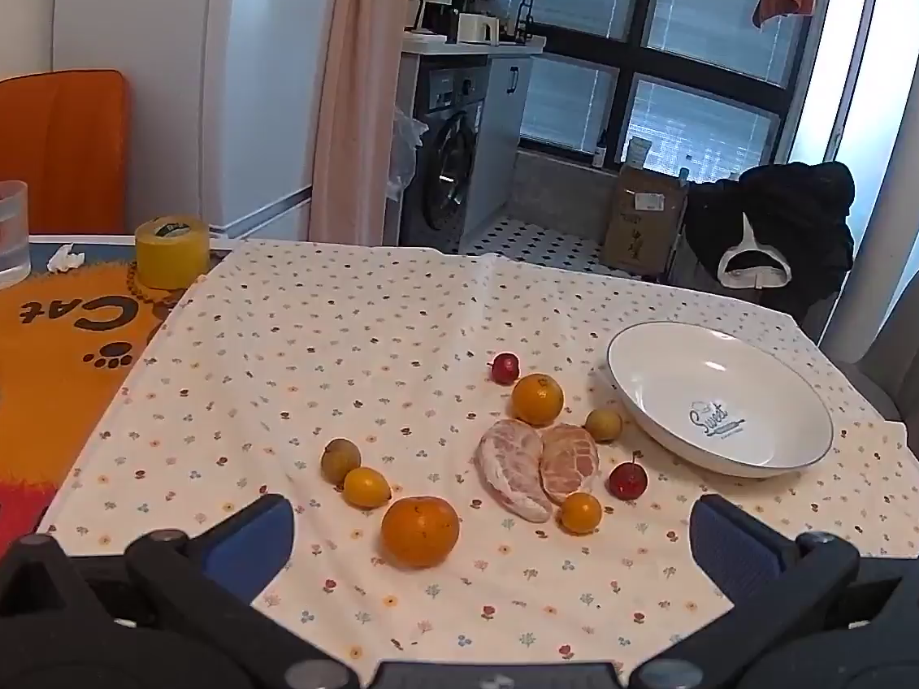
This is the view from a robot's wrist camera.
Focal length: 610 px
Query: Teleop here, how wide is the large orange at <421, 526> so I can set the jaws? Report lengths in inches.
Result: ~1.7in
